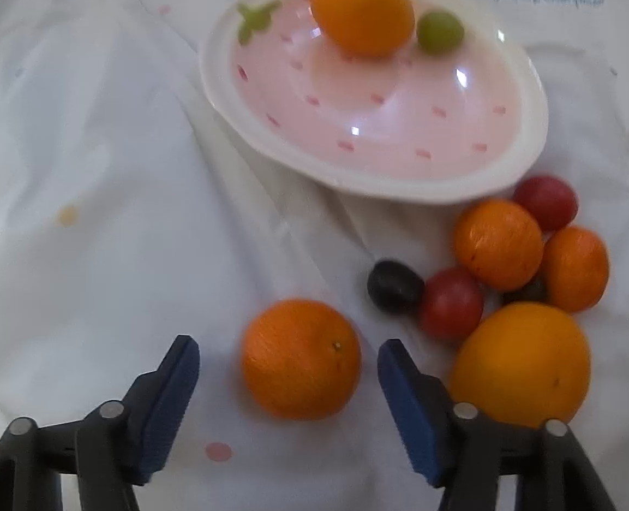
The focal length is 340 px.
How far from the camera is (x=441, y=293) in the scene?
129 millimetres

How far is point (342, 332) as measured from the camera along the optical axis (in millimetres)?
111

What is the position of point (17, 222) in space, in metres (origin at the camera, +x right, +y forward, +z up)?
(-0.154, 0.124, 0.018)

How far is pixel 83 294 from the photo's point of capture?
4.86 inches

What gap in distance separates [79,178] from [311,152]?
11.4 centimetres

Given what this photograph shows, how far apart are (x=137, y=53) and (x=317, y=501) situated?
0.839 ft

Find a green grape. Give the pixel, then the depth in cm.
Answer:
[439,31], 16.6 cm

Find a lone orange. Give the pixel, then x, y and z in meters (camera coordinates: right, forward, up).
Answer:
(300, 359), at (-0.004, 0.104, -0.033)

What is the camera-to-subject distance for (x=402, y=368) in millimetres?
96

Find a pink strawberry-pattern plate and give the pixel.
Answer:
(395, 170)

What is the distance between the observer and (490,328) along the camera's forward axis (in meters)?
0.116

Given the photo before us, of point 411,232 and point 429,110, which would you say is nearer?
point 411,232

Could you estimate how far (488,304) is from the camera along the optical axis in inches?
5.44

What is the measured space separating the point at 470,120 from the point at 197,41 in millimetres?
171

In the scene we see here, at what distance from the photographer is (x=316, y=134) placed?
0.522 ft

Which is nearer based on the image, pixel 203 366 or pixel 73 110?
pixel 203 366

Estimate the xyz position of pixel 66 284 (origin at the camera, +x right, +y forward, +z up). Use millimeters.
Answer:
(-113, 123, -13)

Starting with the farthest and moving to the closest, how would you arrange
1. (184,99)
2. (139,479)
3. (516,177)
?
(184,99) → (516,177) → (139,479)

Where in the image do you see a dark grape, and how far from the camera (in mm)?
(395, 285), 131 mm

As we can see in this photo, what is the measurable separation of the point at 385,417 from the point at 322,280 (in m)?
0.063

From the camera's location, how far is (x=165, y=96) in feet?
0.506
